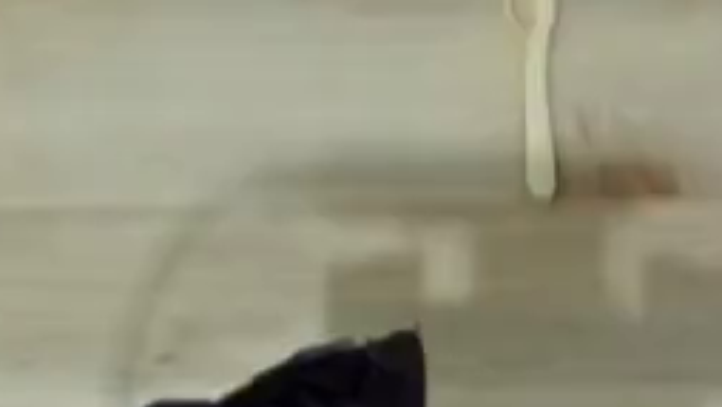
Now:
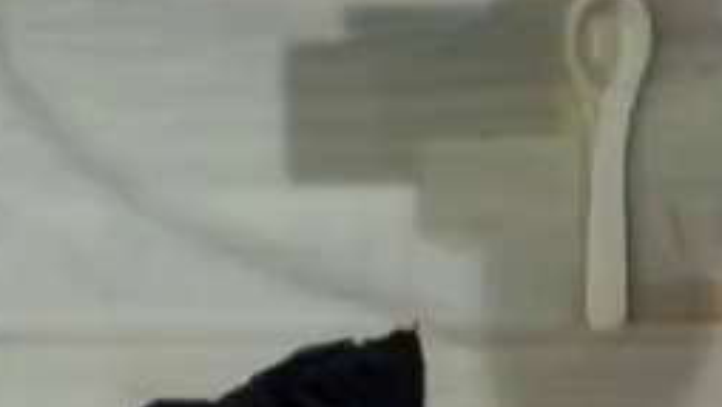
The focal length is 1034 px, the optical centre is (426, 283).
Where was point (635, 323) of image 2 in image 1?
[561, 198]
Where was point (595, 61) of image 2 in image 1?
[523, 16]
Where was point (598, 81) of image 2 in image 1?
[525, 29]
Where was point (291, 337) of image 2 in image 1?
[323, 213]
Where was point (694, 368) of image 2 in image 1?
[609, 236]
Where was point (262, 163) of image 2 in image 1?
[310, 86]
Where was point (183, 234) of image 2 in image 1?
[254, 136]
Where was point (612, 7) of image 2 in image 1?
out of view
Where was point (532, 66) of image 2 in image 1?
[483, 21]
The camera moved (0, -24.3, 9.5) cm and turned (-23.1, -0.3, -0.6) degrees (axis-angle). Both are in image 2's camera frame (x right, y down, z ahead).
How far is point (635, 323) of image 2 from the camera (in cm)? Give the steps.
Same point in image 1: (561, 198)
Lens distortion: small
Without the rotation = (561, 198) rotated by (23.1, 0.3, 0.6) degrees = (587, -261)
Parallax in y = -261 − 323 = -584 px
Pixels from centre = -261 − 283 = -544 px
Depth = (focal length × move down − pixels from centre × move ahead) ÷ parallax = (1034 × (-24.3) − (-544) × 9.5) ÷ (-584) = (-25126.2 − (-5168)) ÷ (-584) = -19958.2 ÷ (-584) = 34.2 cm
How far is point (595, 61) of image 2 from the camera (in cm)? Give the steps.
Same point in image 1: (523, 16)
Lens distortion: small
Without the rotation = (523, 16) rotated by (23.1, 0.3, 0.6) degrees = (557, -512)
Parallax in y = -512 − 61 = -573 px
Pixels from centre = -512 − 283 = -795 px
Depth = (focal length × move down − pixels from centre × move ahead) ÷ parallax = (1034 × (-24.3) − (-795) × 9.5) ÷ (-573) = (-25126.2 − (-7552.5)) ÷ (-573) = -17573.7 ÷ (-573) = 30.7 cm
